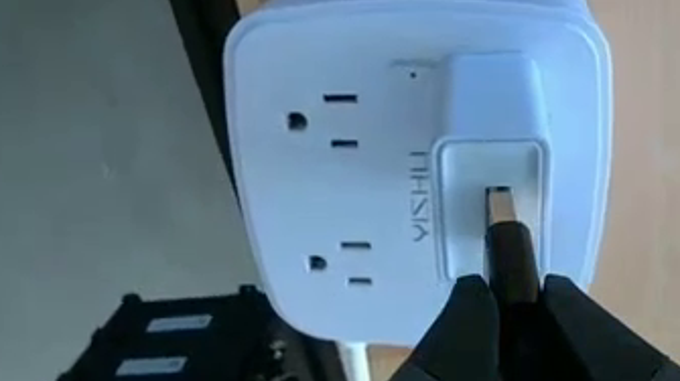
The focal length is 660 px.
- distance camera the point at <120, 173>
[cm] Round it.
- About 123 cm.
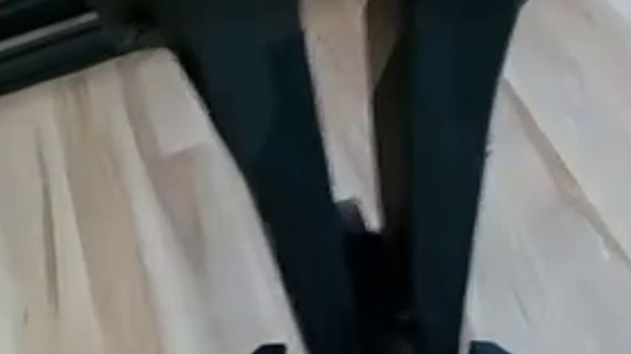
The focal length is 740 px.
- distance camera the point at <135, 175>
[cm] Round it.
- About 44 cm.
